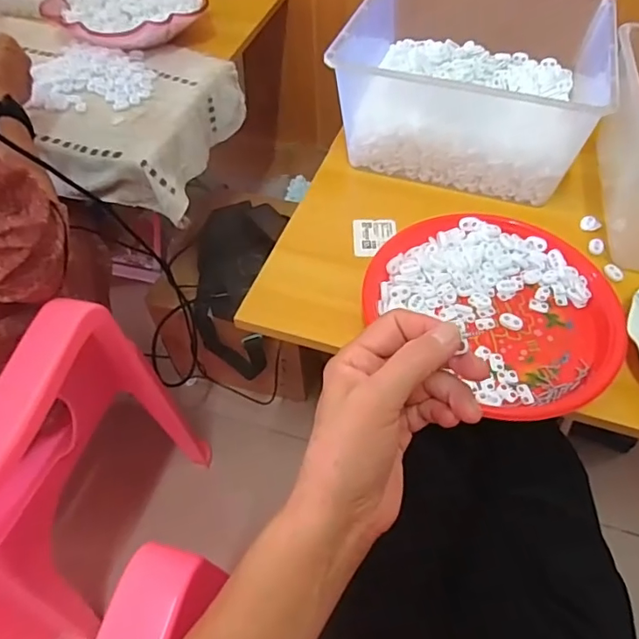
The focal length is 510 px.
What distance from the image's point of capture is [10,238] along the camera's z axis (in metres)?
0.447

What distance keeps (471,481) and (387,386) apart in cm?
25.7

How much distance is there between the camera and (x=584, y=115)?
47.4cm

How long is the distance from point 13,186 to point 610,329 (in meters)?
0.548

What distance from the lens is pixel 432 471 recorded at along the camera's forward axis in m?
0.471

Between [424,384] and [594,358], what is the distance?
255 millimetres

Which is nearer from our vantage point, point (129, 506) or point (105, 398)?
point (105, 398)

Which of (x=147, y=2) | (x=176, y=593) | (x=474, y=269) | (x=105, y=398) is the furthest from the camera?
(x=147, y=2)

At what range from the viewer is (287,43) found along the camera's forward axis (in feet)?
3.416

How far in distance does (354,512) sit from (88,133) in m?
0.640

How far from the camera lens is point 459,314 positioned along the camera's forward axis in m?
0.493

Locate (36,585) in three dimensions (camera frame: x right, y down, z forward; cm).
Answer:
(-33.2, 31.3, 63.4)

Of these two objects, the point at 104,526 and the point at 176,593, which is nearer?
the point at 176,593

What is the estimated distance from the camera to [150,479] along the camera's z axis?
3.273 ft

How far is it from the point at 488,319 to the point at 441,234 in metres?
0.108

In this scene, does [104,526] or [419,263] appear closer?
[419,263]

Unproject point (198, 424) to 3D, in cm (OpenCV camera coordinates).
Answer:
(-22.8, 19.7, 99.1)

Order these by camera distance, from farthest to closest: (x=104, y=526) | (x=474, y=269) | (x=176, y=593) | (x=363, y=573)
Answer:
(x=104, y=526) > (x=474, y=269) > (x=363, y=573) > (x=176, y=593)

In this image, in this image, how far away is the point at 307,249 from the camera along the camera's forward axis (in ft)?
1.794

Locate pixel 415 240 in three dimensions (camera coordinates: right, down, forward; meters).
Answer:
(0.104, -0.086, 0.544)

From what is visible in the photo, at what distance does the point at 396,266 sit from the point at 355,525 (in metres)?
0.312

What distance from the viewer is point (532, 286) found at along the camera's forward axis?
51.4 centimetres

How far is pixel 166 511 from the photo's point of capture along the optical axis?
892mm
